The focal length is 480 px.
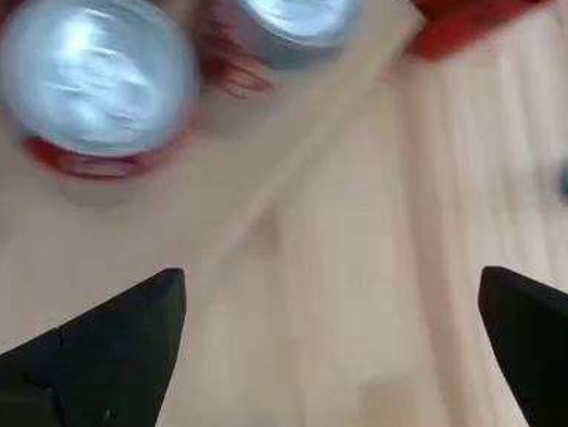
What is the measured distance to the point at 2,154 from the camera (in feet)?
0.82

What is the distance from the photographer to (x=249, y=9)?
17.1cm

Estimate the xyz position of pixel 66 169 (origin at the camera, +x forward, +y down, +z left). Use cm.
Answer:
(15.8, -1.4, 7.1)

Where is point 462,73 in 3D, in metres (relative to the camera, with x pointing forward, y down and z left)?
(0.413, -0.121, -0.156)

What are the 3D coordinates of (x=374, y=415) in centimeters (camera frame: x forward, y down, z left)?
(35.8, 14.9, -6.7)

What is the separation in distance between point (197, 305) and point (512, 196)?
0.29 m

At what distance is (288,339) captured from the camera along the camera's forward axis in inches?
13.35

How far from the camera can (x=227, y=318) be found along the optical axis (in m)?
0.33

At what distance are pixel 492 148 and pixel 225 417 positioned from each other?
30.8cm

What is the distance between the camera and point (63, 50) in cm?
14.5

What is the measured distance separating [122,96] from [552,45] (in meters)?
0.45

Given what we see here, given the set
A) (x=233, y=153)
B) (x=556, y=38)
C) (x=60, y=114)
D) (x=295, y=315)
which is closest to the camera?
(x=60, y=114)

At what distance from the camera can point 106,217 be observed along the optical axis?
265mm

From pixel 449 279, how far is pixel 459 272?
0.50 inches

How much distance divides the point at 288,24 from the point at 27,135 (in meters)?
0.10

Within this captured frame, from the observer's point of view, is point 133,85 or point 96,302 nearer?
point 133,85

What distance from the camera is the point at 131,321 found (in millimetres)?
80

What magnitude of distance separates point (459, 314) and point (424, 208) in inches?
3.60

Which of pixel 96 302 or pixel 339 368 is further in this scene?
pixel 339 368

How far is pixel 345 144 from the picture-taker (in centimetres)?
36.7

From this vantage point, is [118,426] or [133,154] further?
[133,154]

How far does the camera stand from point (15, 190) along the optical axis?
250 millimetres

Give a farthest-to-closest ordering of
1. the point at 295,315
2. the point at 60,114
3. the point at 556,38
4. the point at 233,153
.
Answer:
the point at 556,38 → the point at 295,315 → the point at 233,153 → the point at 60,114
